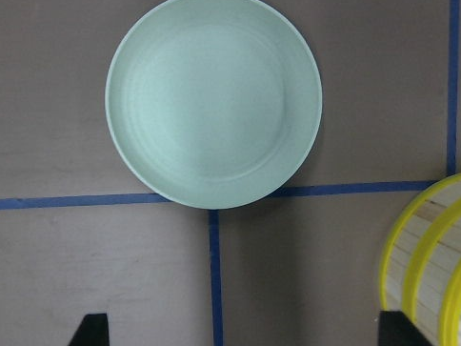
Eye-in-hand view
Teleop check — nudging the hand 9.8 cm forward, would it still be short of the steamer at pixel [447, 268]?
Yes.

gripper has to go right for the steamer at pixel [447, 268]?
Yes.

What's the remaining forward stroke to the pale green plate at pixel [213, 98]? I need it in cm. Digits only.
27.8

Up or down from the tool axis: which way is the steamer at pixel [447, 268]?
down

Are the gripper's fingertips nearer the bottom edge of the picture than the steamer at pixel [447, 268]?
Yes.

